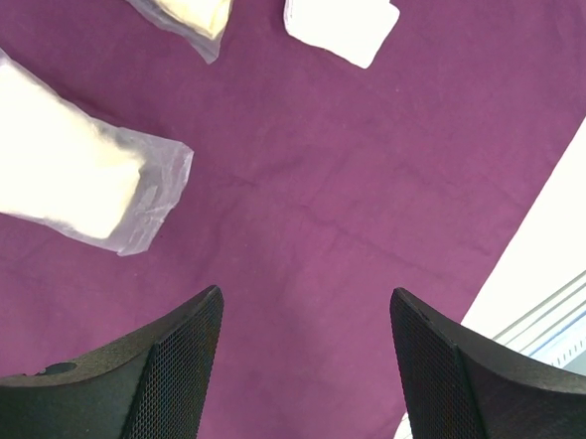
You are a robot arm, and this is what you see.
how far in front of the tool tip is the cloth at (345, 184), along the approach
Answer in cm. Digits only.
17.1
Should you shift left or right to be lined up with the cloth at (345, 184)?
right
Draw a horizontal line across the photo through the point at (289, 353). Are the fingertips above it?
yes
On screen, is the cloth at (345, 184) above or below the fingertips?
above
